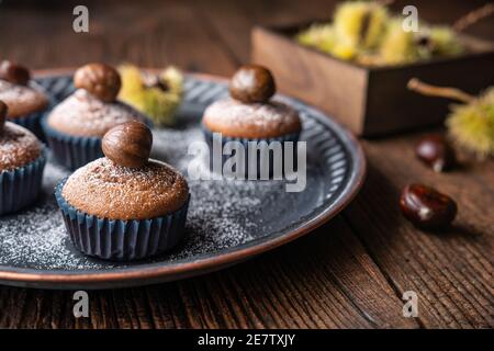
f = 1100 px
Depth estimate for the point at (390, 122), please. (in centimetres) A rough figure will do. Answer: 79 centimeters
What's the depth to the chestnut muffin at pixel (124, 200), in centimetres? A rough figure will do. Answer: 57 centimeters
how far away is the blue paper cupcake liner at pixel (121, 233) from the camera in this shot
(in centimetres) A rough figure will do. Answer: 57 centimeters
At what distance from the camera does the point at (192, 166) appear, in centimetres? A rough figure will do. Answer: 71 centimeters
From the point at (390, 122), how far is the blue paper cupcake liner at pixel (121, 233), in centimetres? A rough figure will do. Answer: 29 centimeters
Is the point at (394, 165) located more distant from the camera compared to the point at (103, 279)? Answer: yes
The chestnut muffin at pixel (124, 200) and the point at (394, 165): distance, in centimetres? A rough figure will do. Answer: 24 centimeters
